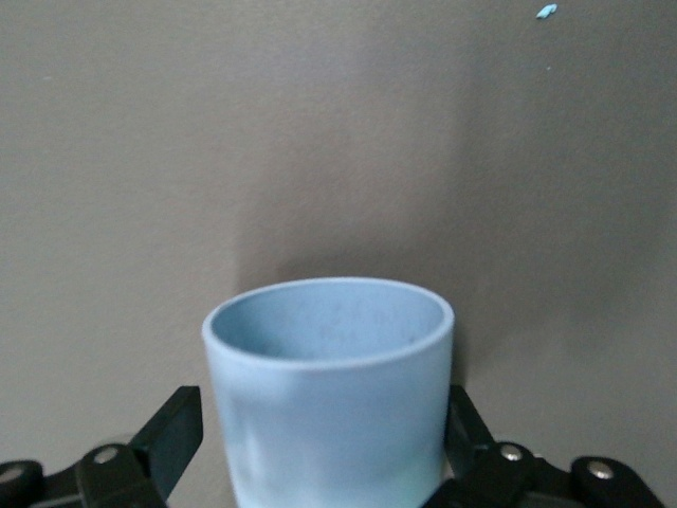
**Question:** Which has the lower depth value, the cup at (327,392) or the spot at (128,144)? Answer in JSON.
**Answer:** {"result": "cup at (327,392)"}

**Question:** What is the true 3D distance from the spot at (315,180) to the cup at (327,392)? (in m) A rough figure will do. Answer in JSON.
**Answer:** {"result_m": 0.09}

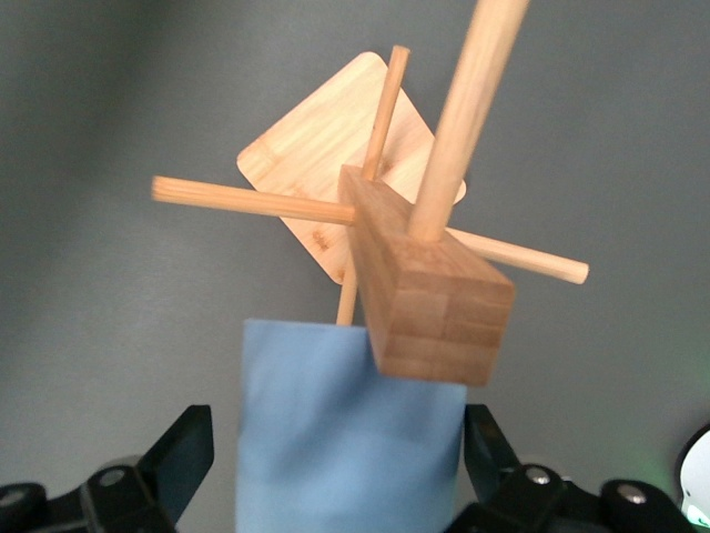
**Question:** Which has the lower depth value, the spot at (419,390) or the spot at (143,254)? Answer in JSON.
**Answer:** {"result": "spot at (419,390)"}

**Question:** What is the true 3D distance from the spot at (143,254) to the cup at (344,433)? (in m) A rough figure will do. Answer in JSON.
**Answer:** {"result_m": 0.36}

